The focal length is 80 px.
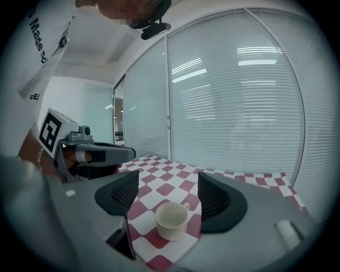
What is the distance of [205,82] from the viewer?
1.855ft

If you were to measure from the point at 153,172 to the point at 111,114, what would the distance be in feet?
8.516

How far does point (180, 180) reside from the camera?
470mm

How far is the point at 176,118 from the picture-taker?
0.760m

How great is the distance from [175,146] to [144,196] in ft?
1.703

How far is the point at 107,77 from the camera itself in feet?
6.387

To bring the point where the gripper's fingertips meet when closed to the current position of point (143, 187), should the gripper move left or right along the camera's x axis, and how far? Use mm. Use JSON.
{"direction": "left", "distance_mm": 143}

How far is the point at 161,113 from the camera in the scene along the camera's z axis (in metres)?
0.867

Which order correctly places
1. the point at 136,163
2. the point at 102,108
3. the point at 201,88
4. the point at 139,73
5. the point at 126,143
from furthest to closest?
the point at 102,108 → the point at 126,143 → the point at 139,73 → the point at 136,163 → the point at 201,88

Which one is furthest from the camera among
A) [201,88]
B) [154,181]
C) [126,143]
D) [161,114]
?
[126,143]

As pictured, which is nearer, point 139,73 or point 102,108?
point 139,73

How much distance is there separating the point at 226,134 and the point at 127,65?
2.491 m

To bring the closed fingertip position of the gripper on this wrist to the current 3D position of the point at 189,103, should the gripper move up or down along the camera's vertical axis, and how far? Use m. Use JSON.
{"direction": "up", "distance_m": 0.321}

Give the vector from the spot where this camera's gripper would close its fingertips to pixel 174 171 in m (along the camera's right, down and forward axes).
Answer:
(0.052, 0.237, 0.493)

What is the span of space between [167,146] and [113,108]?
8.210 ft

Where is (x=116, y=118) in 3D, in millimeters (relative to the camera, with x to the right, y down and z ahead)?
(-1787, -550, 2398)

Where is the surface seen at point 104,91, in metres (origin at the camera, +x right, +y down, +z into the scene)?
(-2.058, -1.380, 1.960)

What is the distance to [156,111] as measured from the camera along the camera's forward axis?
92.0 cm

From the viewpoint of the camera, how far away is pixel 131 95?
1.322 meters

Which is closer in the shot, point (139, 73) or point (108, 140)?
point (139, 73)

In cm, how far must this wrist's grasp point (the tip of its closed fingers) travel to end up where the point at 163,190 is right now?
38.2

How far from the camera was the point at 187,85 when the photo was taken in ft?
2.171

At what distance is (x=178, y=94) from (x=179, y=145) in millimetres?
498

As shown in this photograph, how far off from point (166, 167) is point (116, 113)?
263.4 centimetres

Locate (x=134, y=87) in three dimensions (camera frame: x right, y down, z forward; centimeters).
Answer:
(-63.0, -84.7, 125.9)

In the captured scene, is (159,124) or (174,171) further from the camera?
(159,124)

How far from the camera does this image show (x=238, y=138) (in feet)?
1.514
